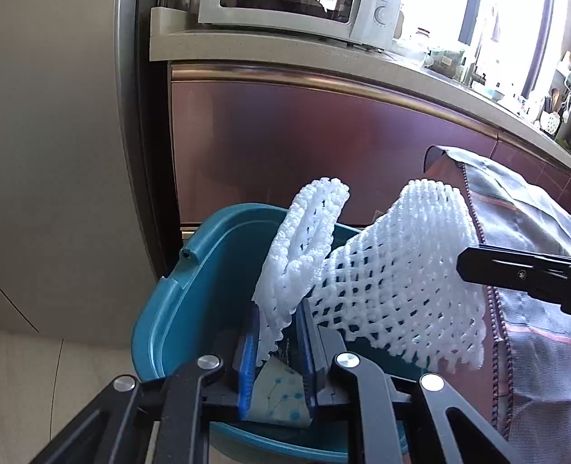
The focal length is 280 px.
hey which is further back, the teal bin at x=194, y=289 or the surface at x=428, y=332
Answer: The teal bin at x=194, y=289 is further.
Camera-to-surface at x=90, y=298 range?
Answer: About 49.1 centimetres.
camera to the surface at x=230, y=239 longer than camera to the surface at x=242, y=111? Answer yes or no.
Answer: no
Distance of the surface at x=70, y=110 relative to the teal bin at x=194, y=289?
Answer: About 28.9 centimetres.
Checking: how far is the surface at x=423, y=343 from my camera right now?
Answer: Roughly 12.6 centimetres.
Guess how far the surface at x=70, y=110 is from the lens.
Answer: Roughly 24.8 centimetres.
Could you work out the distance between the surface at x=79, y=308 and the surface at x=428, y=332?
Answer: Estimated: 70.1 centimetres.
How far would I have to move to get from the surface at x=230, y=239 to the surface at x=242, y=111 in a straight line?
Answer: Best guess: 25.2 centimetres.
